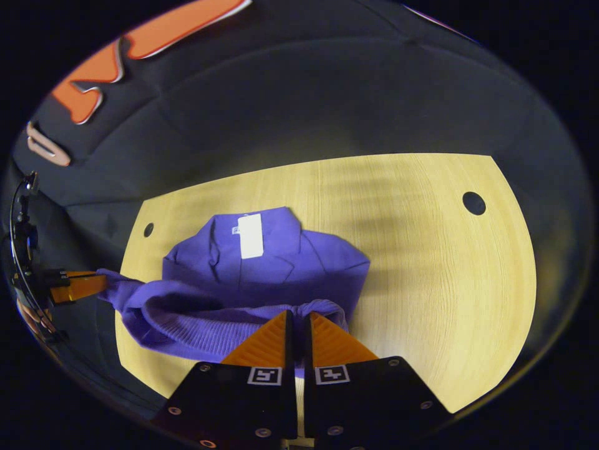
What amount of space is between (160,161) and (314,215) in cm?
35.6

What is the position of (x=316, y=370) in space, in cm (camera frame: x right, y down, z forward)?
(0.8, 6.9, 6.3)

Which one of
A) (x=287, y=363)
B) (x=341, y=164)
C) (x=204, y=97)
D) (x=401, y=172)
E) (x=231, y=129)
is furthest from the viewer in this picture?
(x=341, y=164)

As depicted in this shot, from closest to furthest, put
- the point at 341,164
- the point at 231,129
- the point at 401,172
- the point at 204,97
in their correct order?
1. the point at 204,97
2. the point at 231,129
3. the point at 401,172
4. the point at 341,164

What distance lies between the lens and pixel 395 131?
285mm

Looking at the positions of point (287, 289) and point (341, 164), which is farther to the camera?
point (341, 164)

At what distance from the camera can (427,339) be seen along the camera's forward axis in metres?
0.209

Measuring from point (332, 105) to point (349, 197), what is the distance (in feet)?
0.635

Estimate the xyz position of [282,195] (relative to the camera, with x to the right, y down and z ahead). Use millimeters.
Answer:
(-34, -68, 409)

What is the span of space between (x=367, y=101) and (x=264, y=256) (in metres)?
0.329

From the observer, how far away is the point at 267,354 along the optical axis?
0.080 m

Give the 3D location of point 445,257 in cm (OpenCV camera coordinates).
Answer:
(24.6, 5.9, 26.5)

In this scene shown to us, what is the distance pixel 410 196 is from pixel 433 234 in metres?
0.093

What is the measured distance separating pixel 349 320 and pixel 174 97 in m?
0.443

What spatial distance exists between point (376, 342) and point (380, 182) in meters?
0.320

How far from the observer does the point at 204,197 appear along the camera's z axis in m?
0.481

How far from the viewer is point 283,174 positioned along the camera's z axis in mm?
436

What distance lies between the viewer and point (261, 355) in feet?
0.256

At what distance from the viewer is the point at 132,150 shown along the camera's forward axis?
10.48 inches

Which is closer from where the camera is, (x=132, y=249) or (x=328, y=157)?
(x=328, y=157)

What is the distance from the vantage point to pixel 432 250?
0.278 metres

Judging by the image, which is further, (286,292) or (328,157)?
(328,157)

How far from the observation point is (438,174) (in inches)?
13.27
